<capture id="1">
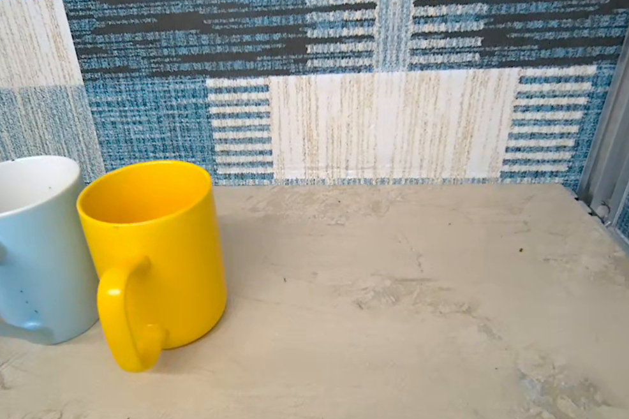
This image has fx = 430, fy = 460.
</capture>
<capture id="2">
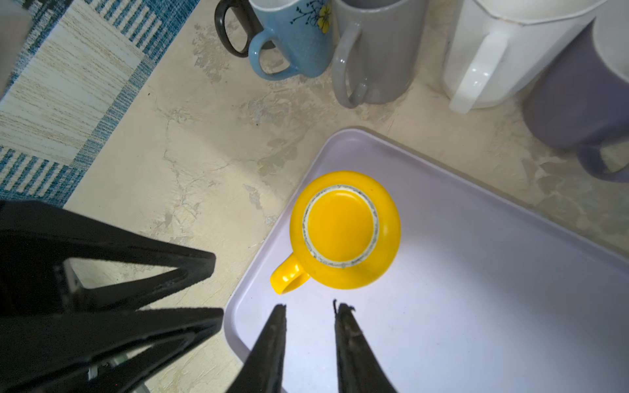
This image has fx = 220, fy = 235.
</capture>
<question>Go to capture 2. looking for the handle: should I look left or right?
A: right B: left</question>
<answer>A</answer>
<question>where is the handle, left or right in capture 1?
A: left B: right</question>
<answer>A</answer>
